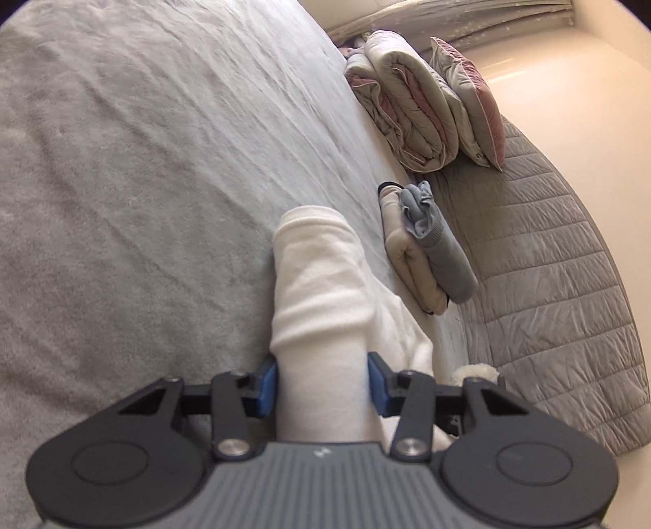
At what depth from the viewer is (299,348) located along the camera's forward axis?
0.435ft

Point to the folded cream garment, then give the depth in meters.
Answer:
[322,285], 0.153 meters

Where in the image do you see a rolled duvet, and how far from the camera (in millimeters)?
(407, 110), 876 millimeters

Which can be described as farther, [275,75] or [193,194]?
[275,75]

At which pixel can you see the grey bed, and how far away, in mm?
(143, 183), 109 mm

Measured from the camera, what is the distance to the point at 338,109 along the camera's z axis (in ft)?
1.663

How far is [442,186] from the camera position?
1091mm

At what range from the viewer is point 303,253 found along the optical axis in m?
0.166

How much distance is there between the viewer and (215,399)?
0.267ft

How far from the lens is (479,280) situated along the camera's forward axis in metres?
0.869

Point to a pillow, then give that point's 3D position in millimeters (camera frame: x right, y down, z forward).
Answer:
(468,98), at (513, -661, 823)

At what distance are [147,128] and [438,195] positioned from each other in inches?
44.64

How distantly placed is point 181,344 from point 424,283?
1.349 ft

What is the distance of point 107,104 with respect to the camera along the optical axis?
95 millimetres

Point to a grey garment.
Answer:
(440, 244)

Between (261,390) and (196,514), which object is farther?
(261,390)

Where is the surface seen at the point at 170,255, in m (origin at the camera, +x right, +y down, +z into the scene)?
(-0.064, -0.013, 0.117)

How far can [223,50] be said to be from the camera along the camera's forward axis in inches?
8.30

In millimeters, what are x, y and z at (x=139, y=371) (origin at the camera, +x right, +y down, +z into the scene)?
(-64, 29, 90)

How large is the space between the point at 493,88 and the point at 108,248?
213.6cm

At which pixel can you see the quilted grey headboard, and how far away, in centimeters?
(549, 285), 76.0 centimeters

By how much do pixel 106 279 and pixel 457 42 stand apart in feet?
8.908

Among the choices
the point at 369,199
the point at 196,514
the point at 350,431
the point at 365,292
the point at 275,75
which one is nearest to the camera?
the point at 196,514
